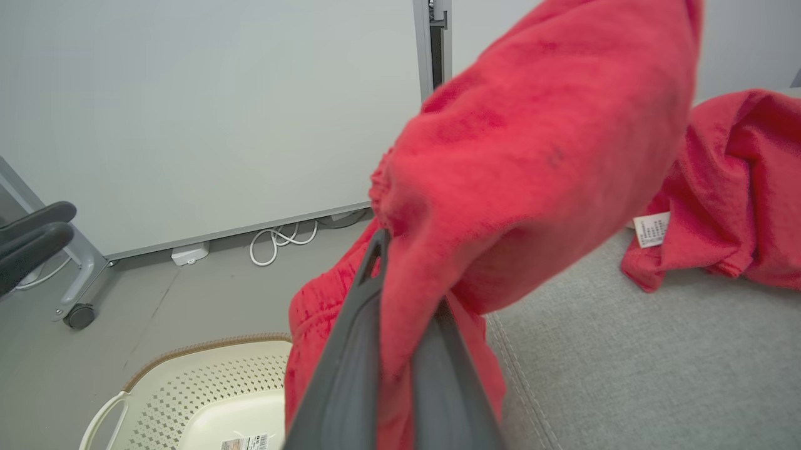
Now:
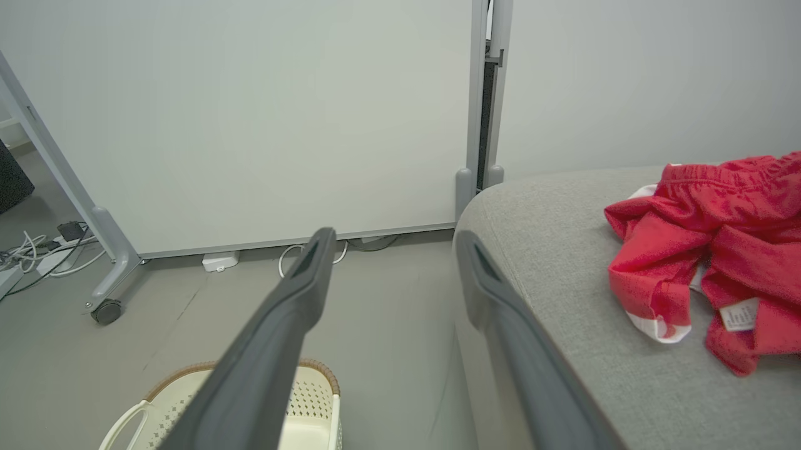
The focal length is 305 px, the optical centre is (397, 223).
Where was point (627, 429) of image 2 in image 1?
[547, 348]
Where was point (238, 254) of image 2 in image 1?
[207, 244]
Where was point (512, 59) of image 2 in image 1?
[456, 20]
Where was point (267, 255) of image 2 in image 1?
[238, 243]
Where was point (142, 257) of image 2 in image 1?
[108, 258]
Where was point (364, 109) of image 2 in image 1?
[313, 83]
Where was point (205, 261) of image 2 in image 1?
[174, 255]
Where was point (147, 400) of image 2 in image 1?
[126, 390]
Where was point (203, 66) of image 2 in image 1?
[138, 52]
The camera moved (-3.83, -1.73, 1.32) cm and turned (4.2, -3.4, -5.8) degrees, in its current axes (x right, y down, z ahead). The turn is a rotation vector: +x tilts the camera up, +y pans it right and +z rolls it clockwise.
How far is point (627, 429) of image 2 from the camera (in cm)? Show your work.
Same point in image 1: (547, 348)
Lens distortion: too large to triangulate
Depth by eye ≈ 18.3 cm
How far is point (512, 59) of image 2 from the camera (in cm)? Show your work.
Same point in image 1: (456, 20)
Lens distortion: small
Corrected for the turn = (456, 20) rotated by (-4.2, 3.4, 5.8) degrees = (491, 56)
Parallax in x = 491 − 512 = -21 px
Pixels from centre = 491 − 397 = 94 px
Depth = (focal length × move right − pixels from centre × move ahead) ÷ parallax = (305 × (-3.83) − 94 × 1.32) ÷ (-21) = (-1168.15 − 124.08) ÷ (-21) = -1292.23 ÷ (-21) = 61.5 cm
